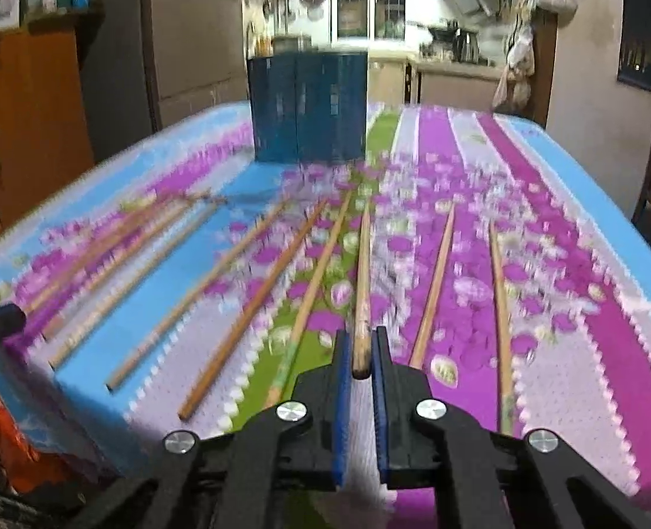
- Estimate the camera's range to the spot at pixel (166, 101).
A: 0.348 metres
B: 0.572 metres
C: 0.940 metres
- C
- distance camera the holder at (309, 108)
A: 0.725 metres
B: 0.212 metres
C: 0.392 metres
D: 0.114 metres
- C
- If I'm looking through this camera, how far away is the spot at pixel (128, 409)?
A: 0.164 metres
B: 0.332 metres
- A
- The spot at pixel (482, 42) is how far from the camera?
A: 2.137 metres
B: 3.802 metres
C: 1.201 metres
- A
